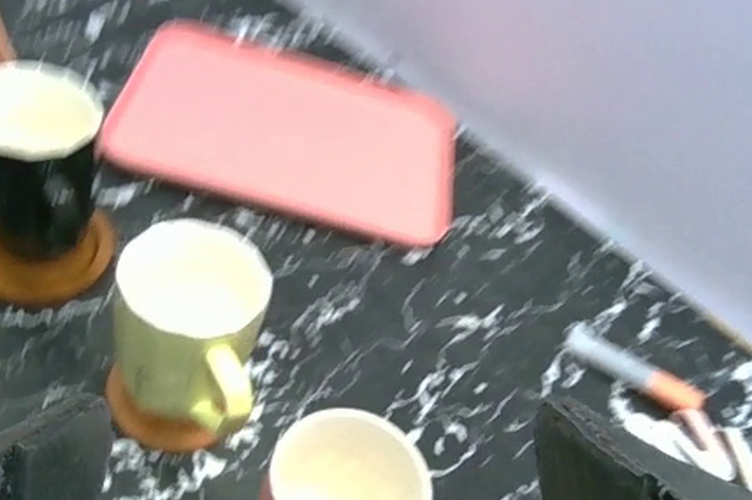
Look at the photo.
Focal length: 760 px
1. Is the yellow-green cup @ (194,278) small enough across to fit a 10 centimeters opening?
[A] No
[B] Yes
B
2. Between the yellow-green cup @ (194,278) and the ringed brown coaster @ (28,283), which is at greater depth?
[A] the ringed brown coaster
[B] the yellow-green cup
A
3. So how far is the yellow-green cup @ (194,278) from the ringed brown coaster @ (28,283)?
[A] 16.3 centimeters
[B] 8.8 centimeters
A
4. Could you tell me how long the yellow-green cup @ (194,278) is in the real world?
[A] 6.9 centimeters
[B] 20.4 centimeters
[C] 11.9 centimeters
C
